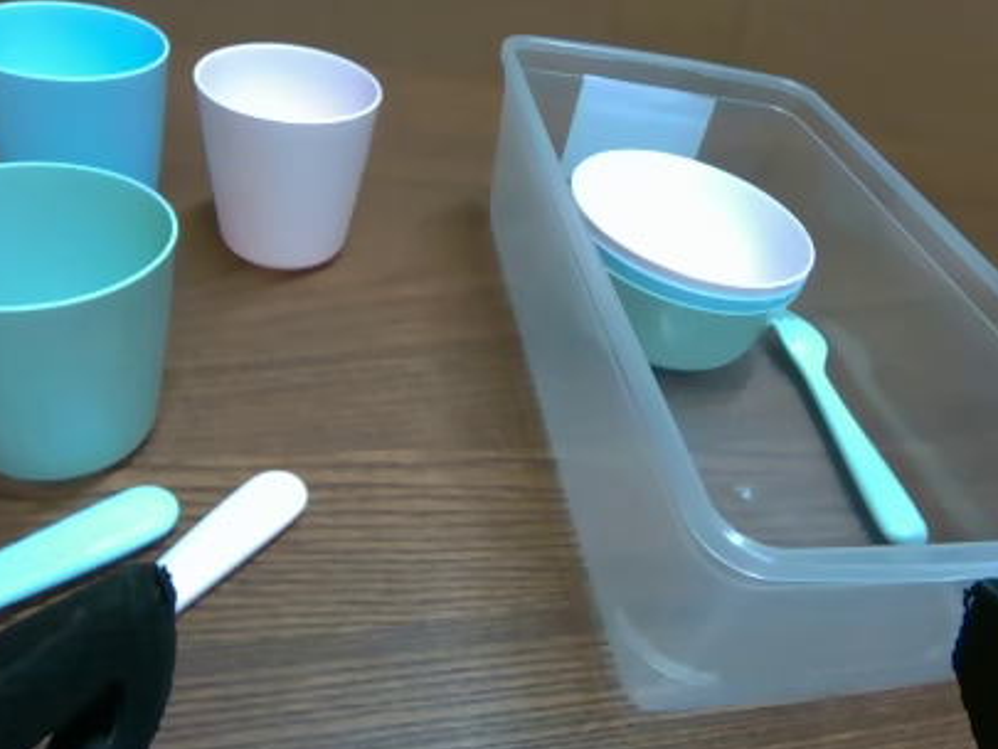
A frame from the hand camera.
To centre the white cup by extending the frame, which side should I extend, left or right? Left.
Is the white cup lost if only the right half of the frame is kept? Yes.
